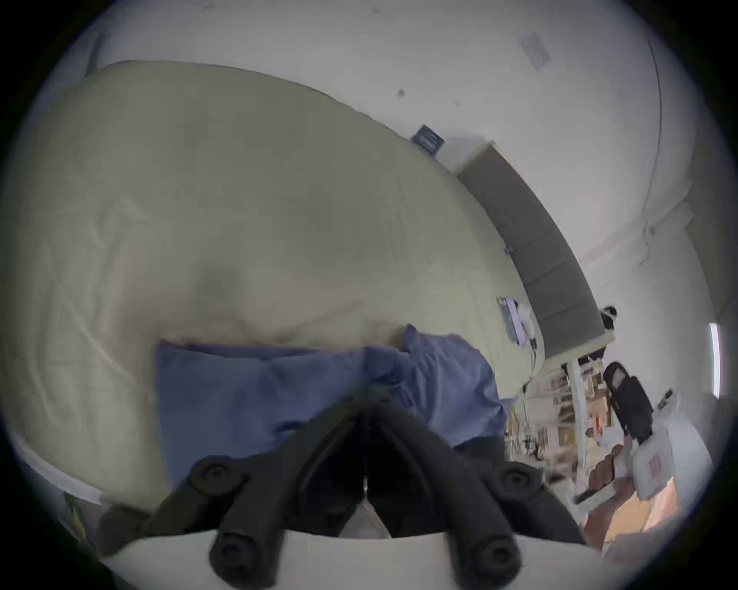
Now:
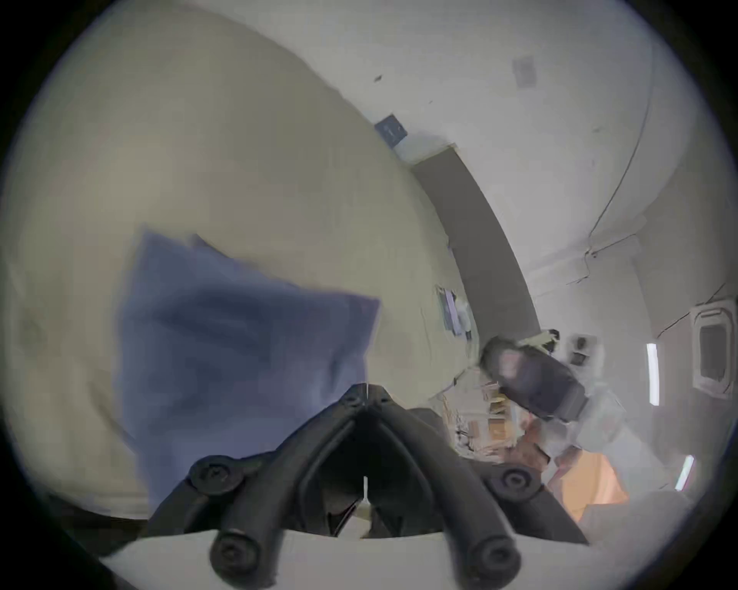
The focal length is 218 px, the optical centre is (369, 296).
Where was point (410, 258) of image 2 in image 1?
[468, 274]
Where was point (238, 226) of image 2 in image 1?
[304, 285]
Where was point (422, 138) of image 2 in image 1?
[461, 140]
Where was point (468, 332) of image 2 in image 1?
[533, 339]
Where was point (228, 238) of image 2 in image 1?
[298, 298]
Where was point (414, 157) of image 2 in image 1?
[457, 162]
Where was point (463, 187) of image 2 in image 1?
[510, 186]
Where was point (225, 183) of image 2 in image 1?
[285, 246]
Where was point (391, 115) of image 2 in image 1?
[424, 126]
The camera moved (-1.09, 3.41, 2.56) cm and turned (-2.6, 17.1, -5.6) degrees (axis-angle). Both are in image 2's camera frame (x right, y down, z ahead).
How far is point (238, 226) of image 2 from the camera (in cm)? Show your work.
Same point in image 1: (304, 285)
Lens distortion: too large to triangulate
Estimated depth: about 17.7 cm
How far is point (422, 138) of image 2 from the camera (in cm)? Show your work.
Same point in image 1: (461, 140)
Lens distortion: too large to triangulate
Estimated depth: about 105.7 cm
